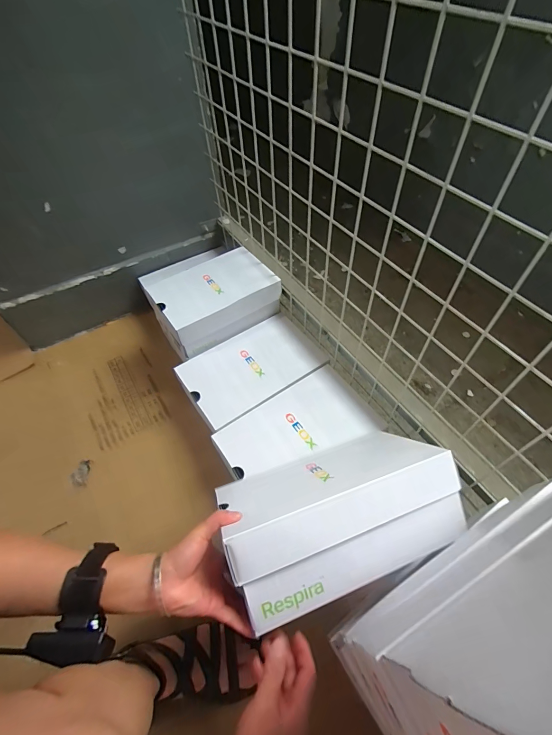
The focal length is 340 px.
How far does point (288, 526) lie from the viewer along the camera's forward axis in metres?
0.37

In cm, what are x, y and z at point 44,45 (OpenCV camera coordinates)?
(-52.0, -72.7, 78.8)

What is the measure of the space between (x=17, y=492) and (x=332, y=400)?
67.0 centimetres

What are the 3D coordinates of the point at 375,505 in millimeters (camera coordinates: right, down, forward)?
(118, 163, 392)

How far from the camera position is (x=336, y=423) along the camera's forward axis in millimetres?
655

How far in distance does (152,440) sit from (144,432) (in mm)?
27

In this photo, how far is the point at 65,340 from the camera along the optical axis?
98.5cm

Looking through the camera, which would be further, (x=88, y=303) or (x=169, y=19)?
(x=88, y=303)

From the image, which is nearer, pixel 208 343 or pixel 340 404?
pixel 340 404

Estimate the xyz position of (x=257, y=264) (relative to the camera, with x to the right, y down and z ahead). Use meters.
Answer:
(-0.042, -0.251, 0.830)

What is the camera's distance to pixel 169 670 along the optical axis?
46.4 cm

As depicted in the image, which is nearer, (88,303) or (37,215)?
(37,215)

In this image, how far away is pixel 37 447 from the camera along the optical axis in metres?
0.77

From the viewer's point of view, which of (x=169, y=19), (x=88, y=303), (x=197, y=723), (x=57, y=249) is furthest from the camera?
(x=88, y=303)

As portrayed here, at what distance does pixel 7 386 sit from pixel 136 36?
87.6 cm

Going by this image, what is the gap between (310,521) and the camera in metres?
0.37

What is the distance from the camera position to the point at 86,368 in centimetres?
93.1

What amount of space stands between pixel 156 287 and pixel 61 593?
0.62 metres

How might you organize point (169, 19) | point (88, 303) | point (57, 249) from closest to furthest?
1. point (169, 19)
2. point (57, 249)
3. point (88, 303)

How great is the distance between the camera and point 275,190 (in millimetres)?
645

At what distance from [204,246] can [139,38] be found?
1.486ft

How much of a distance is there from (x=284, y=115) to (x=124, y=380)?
696 millimetres

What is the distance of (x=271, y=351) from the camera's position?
2.568 feet
